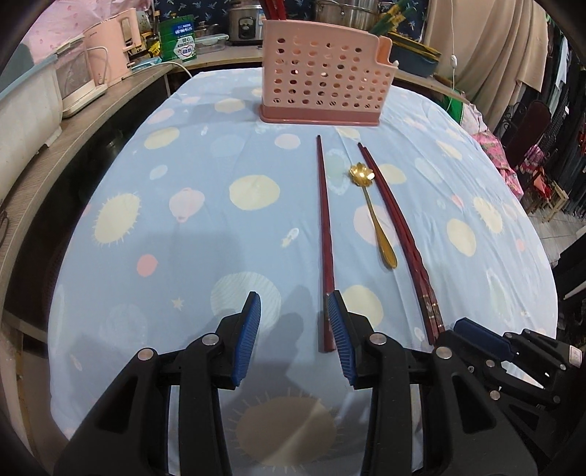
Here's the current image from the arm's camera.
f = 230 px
Operator: The surface at (362, 103) and the surface at (144, 182): distance? Answer in a sentence.
Robot: They're about 299mm apart.
Operator: Can you tell if the surface at (451, 249) is more than 300mm away from the camera?
Robot: No.
Operator: distance the surface at (451, 249) and the surface at (331, 55)
Tell me briefly.
Robot: About 256mm.
